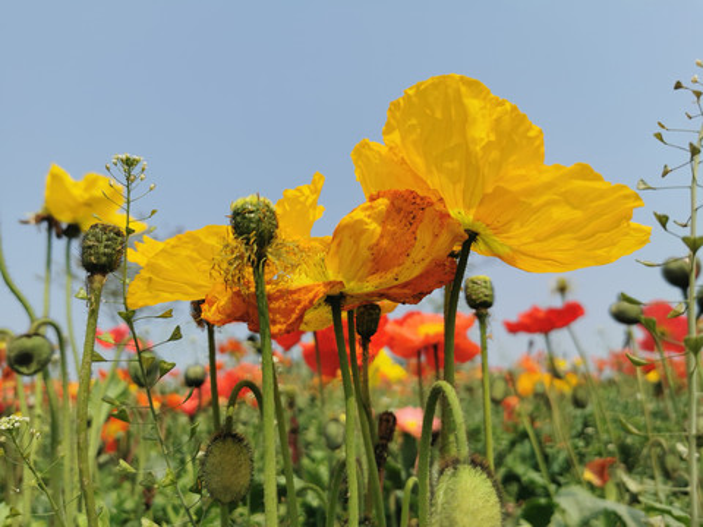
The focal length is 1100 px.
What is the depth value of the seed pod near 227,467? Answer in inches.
13.6 inches, roughly.
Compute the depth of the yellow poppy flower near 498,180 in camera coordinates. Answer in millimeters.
329 millimeters from the camera.
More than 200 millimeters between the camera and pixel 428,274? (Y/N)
Y.
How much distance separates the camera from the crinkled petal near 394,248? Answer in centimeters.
Estimated at 33.4 centimeters.
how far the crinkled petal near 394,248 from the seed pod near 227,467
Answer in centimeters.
roughly 8.6 centimeters
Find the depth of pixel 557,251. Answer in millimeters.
342 millimeters, roughly.
